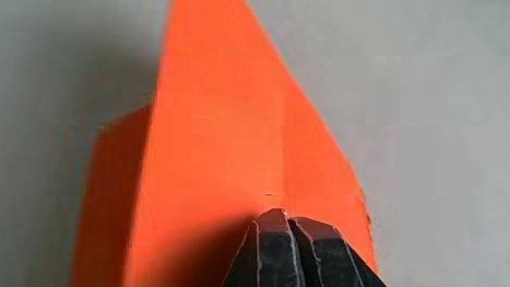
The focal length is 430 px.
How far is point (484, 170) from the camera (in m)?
0.16
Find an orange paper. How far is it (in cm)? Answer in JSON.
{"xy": [235, 144], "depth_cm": 11.1}
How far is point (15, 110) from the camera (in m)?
0.14
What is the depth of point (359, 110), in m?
0.17
